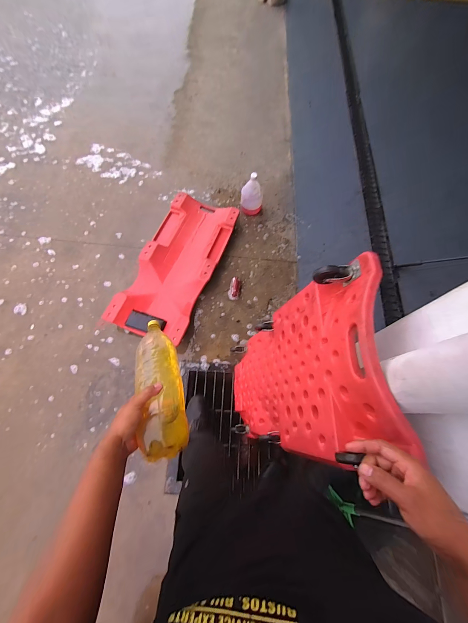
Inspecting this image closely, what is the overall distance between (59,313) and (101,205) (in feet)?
2.812

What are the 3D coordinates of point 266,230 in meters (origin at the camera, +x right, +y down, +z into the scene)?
(0.228, -0.575, 1.831)

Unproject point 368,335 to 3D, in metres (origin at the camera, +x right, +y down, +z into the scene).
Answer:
(0.262, 0.046, 0.503)

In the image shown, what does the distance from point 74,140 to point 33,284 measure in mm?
1328

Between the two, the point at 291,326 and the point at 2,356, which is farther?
the point at 2,356

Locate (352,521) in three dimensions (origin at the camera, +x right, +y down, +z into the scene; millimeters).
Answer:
(466, 827, 1014)

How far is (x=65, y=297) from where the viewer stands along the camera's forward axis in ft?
5.322

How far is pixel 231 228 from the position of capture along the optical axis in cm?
170.5

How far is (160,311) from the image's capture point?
4.944 ft

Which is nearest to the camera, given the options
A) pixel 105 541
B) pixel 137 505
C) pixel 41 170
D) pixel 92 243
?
pixel 105 541

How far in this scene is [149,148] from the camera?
6.897ft

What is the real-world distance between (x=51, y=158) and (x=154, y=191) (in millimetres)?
906

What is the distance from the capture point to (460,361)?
329 mm

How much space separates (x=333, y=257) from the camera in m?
1.772

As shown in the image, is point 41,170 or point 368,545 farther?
point 41,170

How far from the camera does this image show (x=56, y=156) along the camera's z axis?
2.054 m

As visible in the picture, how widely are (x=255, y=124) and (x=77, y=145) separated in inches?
58.95

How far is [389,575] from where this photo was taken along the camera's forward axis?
37.24 inches

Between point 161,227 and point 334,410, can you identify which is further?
point 161,227

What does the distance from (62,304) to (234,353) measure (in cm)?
110.9

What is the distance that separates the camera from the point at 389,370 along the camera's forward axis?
0.473 m

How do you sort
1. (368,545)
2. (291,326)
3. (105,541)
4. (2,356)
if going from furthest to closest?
(2,356) > (368,545) > (291,326) > (105,541)

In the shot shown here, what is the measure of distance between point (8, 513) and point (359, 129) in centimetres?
342.4
